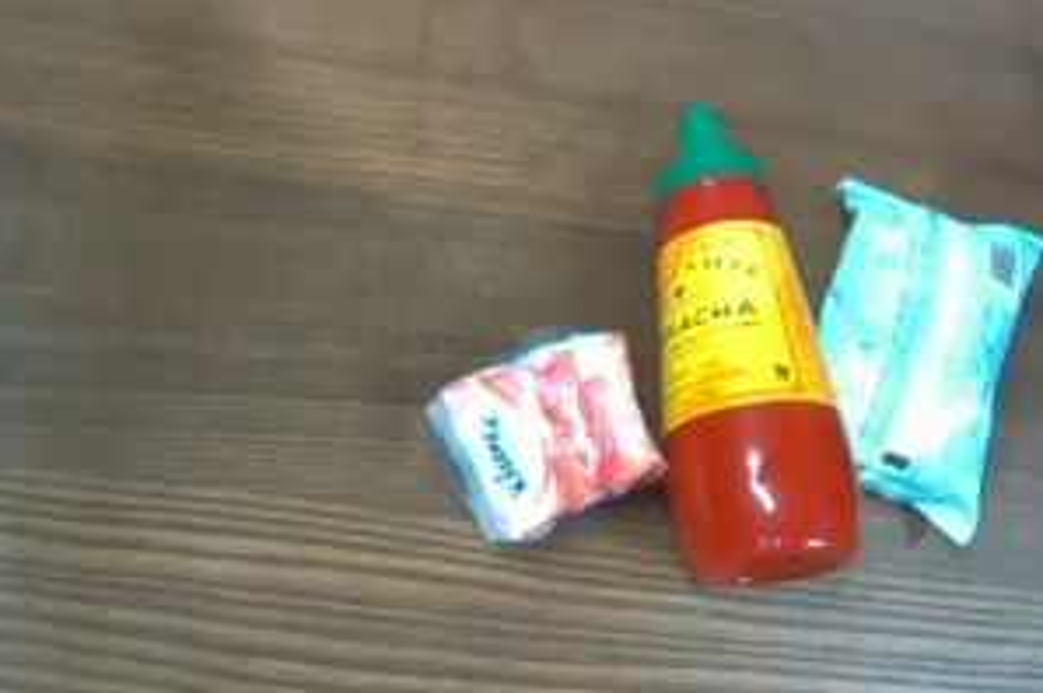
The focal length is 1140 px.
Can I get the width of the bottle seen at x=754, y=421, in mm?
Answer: approximately 48 mm
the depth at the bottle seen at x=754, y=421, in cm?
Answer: approximately 36.5 cm
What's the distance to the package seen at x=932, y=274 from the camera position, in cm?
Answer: approximately 41.6 cm
